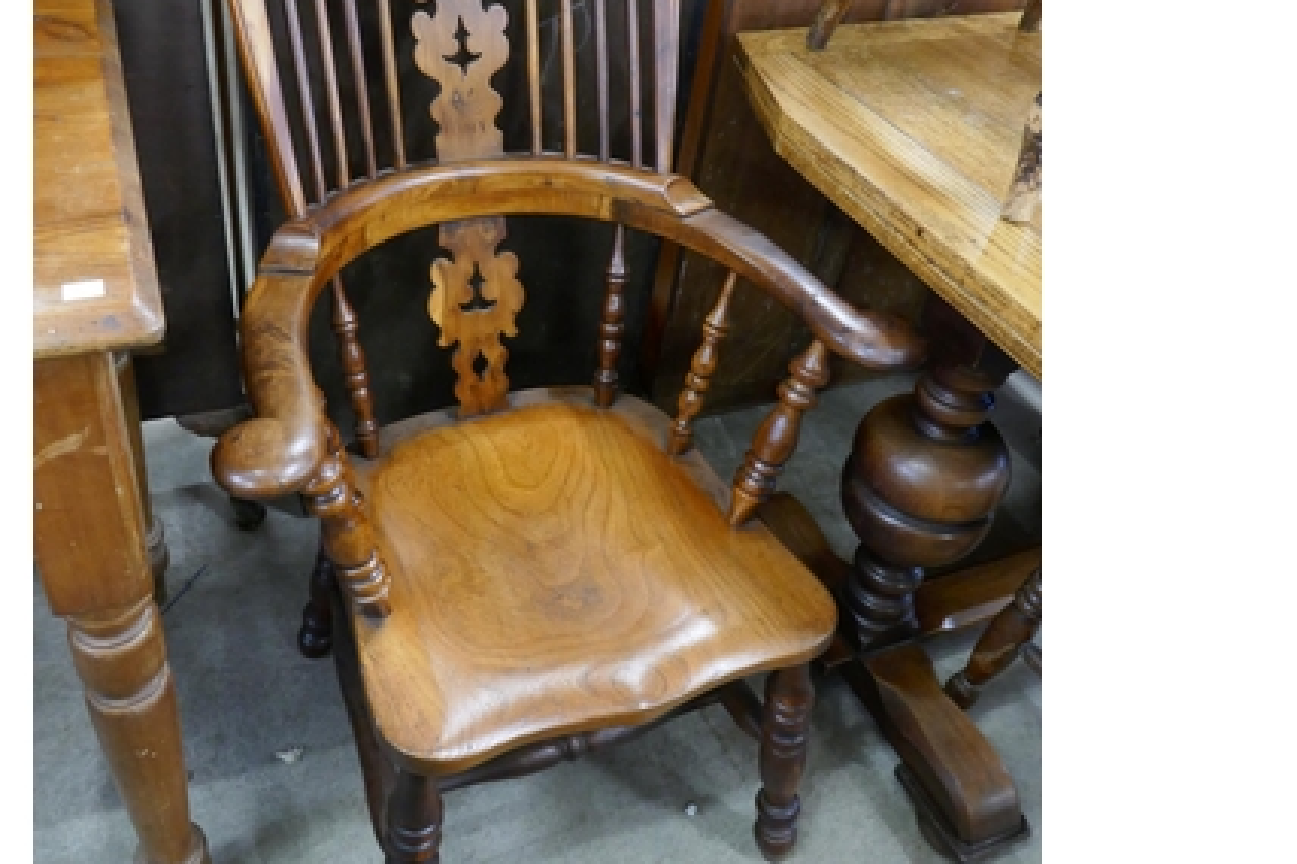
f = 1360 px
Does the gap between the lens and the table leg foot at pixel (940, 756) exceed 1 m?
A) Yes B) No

A) Yes

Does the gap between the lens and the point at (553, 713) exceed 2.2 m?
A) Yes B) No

B) No

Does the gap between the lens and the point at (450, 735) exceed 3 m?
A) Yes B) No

B) No

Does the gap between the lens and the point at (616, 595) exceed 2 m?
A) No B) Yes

A) No

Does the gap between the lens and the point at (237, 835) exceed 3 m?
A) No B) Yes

A) No

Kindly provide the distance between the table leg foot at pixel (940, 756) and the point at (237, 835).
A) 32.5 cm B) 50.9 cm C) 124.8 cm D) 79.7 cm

D) 79.7 cm

